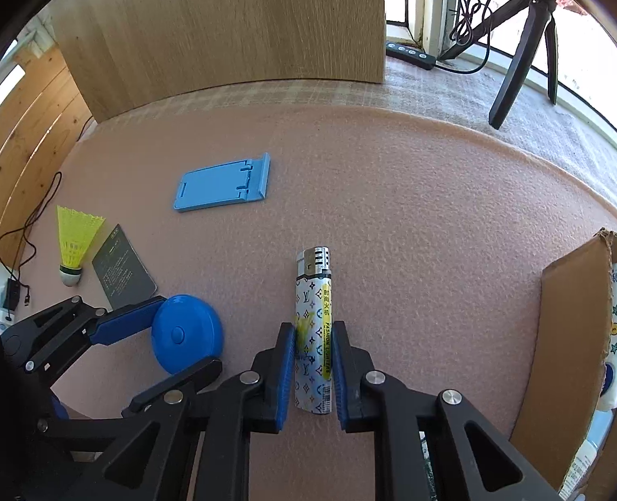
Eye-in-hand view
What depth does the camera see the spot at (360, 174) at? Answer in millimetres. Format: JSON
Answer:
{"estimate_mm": 159}
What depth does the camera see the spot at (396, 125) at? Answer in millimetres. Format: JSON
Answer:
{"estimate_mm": 170}
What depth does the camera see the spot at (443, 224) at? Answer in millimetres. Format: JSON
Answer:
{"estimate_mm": 136}
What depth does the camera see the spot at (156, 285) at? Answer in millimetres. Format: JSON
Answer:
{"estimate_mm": 156}
